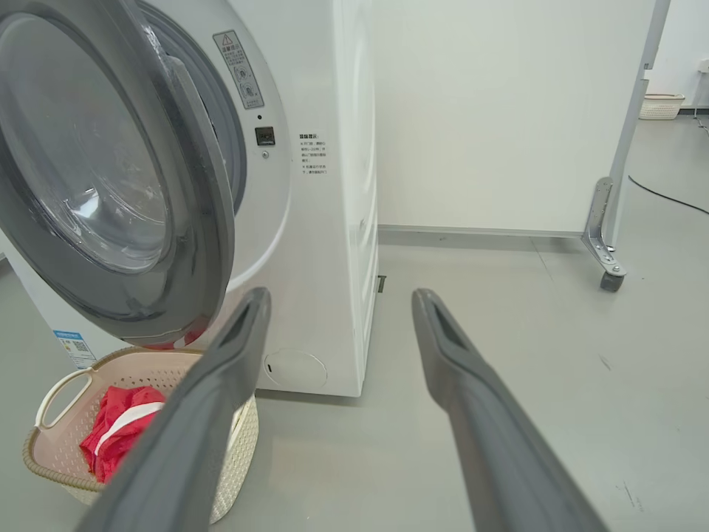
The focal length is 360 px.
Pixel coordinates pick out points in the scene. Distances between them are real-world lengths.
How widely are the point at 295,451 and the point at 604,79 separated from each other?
0.945 m

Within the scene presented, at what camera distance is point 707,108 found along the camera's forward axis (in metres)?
2.652

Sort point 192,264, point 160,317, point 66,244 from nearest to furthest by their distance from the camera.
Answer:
point 192,264
point 160,317
point 66,244

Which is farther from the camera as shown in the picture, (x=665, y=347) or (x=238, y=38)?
(x=665, y=347)

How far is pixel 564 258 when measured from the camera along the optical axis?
3.379 ft

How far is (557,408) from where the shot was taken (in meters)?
0.611

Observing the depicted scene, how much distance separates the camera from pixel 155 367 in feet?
1.834

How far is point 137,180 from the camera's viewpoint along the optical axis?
474 millimetres

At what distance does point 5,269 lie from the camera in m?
1.092

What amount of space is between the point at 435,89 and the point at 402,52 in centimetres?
10.7

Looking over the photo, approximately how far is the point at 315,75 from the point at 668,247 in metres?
1.161

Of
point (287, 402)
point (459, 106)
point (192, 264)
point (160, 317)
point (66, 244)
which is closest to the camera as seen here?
point (192, 264)

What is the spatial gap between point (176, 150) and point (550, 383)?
2.261 ft

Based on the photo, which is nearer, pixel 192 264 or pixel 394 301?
pixel 192 264

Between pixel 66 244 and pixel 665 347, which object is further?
pixel 665 347

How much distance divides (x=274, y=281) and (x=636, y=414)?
619 millimetres

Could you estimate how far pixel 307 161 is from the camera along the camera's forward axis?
403 mm

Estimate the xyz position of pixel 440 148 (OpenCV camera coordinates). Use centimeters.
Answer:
(20.6, -28.6, 92.8)

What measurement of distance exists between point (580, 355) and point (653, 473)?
240 millimetres

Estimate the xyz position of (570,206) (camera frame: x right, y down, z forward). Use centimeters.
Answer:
(53.8, -14.9, 96.0)

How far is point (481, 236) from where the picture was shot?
45.62 inches

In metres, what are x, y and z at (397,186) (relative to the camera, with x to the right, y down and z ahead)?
(0.111, -0.212, 0.995)

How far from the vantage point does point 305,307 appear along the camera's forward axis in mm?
507
